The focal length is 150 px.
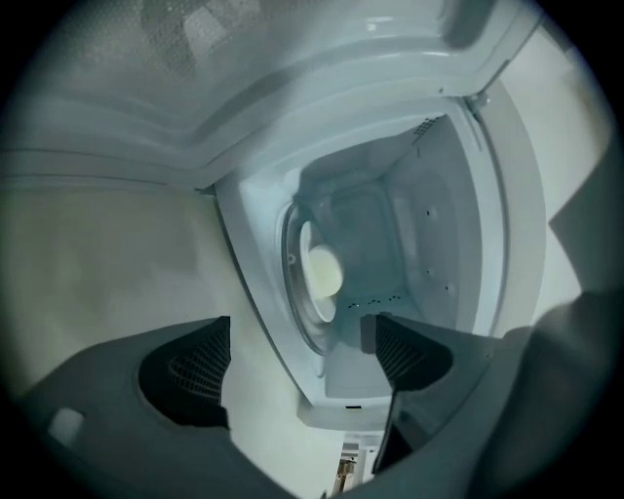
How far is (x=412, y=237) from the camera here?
255mm

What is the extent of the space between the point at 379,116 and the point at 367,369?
29.1 centimetres

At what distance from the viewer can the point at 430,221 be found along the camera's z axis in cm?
18.3

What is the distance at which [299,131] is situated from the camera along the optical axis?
81 millimetres

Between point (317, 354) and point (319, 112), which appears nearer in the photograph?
point (319, 112)

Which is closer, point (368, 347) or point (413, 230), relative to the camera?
point (368, 347)

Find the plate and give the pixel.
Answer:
(325, 310)

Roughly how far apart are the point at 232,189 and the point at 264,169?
0.035 metres

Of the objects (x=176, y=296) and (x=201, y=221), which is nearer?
(x=176, y=296)

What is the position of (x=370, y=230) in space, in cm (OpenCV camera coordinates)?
(14.7, -4.0, 33.9)

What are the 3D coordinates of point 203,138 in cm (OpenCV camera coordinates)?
(-6.2, -6.3, 6.3)

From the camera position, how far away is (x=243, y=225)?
4.85 inches

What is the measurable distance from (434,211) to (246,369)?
0.301 meters

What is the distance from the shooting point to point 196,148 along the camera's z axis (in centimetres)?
6.7

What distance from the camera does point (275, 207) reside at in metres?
0.163

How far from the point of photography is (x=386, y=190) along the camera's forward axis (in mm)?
295

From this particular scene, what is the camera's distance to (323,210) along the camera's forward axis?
357mm

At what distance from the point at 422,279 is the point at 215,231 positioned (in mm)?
343
